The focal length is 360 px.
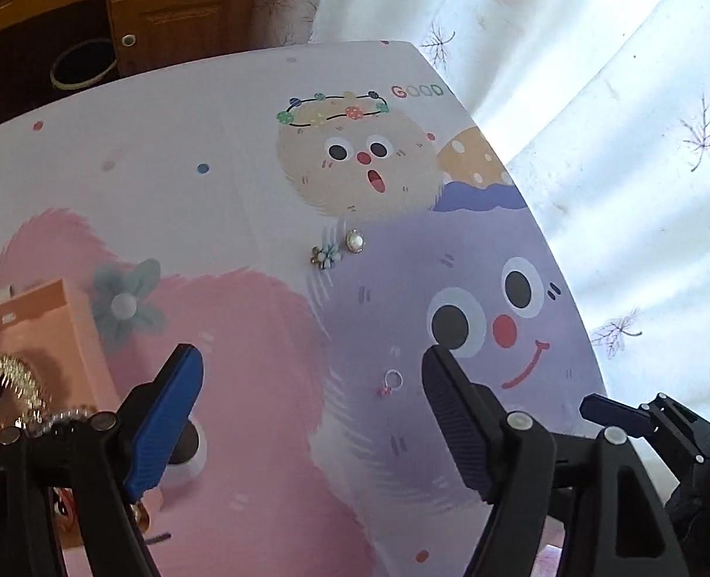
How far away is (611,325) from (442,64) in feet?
1.327

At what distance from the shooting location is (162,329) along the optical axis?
239 mm

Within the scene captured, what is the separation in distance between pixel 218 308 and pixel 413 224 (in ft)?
0.631

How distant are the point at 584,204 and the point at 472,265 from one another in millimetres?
153

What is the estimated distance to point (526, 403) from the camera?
0.327 metres

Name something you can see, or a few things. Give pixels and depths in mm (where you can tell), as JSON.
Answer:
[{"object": "cartoon-printed tabletop", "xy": [218, 161], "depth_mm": 289}, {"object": "gold sunburst brooch", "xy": [10, 384]}, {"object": "peach jewelry box", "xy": [30, 325], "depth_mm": 196}, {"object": "beaded chain", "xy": [71, 416]}]

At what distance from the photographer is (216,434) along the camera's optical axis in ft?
0.765

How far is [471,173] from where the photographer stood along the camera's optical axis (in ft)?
1.265

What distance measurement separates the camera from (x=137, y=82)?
0.919 ft

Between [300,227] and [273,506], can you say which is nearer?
[273,506]

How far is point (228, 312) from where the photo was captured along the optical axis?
26.0cm

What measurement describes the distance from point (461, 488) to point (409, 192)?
11.36 inches

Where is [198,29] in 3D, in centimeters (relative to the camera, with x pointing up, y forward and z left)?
(61.1, 62.8, 36.0)

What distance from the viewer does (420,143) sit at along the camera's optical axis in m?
0.372

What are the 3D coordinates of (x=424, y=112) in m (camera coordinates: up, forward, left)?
(0.209, 0.391, -0.088)

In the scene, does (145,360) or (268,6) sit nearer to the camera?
(145,360)

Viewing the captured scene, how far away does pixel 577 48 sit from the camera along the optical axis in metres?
0.248

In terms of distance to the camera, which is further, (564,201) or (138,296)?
(564,201)
